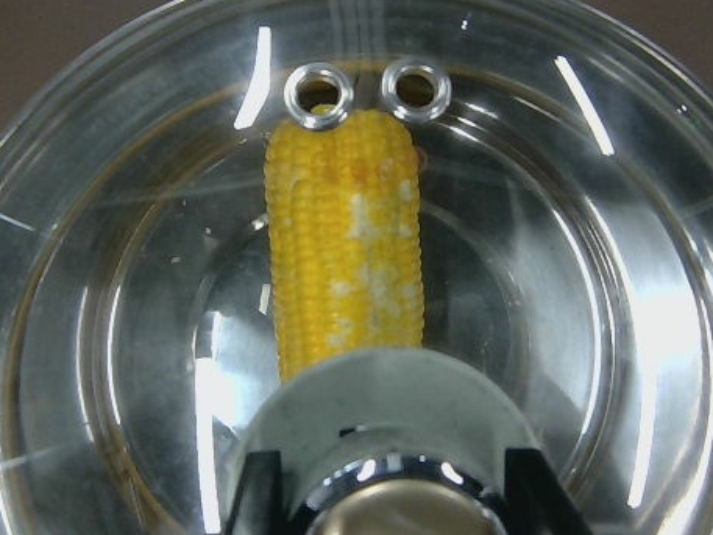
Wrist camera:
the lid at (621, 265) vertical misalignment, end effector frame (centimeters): up by 3.9
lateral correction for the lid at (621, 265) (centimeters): right by 7.4
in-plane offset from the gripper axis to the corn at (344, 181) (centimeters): left by 1.0, up by 6.4
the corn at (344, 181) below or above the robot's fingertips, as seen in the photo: above
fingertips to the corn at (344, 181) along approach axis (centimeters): 7.2
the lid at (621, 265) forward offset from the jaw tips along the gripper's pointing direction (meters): 0.064
